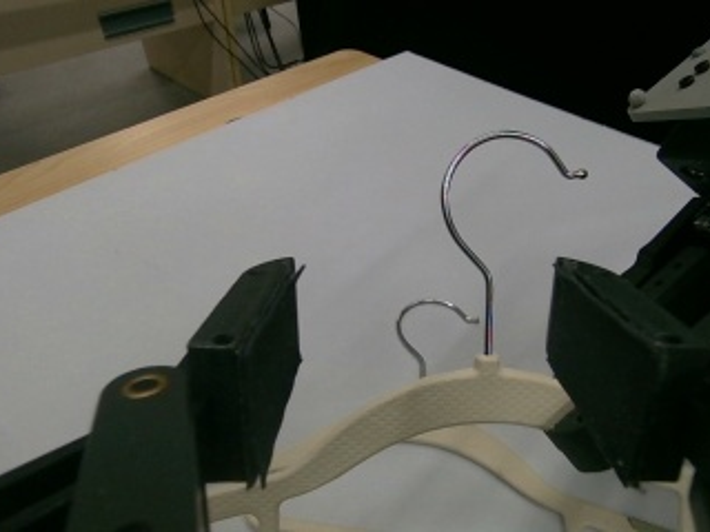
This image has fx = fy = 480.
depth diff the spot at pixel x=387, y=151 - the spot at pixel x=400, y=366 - 0.167 metres.
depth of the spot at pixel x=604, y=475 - 0.235 metres.
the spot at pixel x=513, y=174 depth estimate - 0.427 metres.
